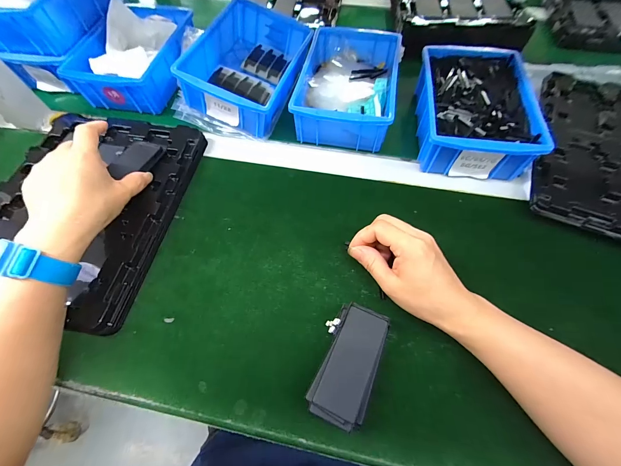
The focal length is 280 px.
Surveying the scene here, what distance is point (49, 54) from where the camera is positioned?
0.419m

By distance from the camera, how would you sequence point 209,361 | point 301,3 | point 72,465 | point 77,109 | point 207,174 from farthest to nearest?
point 72,465 → point 301,3 → point 77,109 → point 207,174 → point 209,361

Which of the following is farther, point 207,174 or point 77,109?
point 77,109

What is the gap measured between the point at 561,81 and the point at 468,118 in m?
0.234

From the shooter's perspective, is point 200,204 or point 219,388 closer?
point 219,388

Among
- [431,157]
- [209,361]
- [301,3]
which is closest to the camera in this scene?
[209,361]

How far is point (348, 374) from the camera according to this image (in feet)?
0.804

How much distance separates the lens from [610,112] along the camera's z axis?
41.9cm

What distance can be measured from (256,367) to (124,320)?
0.150m

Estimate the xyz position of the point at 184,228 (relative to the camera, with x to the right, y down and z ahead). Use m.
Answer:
(-0.158, -0.005, 0.352)

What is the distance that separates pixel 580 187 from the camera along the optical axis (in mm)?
355

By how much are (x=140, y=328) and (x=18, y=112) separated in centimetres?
38.8

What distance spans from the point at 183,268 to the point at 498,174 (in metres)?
0.410

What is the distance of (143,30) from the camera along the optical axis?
1.590 feet

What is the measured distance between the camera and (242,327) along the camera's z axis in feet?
0.960

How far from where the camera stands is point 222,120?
1.345ft

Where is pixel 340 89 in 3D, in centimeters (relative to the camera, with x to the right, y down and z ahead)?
(4.4, -21.4, 41.9)

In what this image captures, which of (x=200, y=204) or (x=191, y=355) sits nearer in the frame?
(x=191, y=355)

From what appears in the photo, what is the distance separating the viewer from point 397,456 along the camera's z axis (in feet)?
0.782

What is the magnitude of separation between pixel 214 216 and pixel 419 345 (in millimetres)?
278

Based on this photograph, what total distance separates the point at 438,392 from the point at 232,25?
0.575 metres

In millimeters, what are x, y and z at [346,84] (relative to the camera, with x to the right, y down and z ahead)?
(54, -222, 422)

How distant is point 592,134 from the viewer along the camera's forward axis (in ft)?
1.305
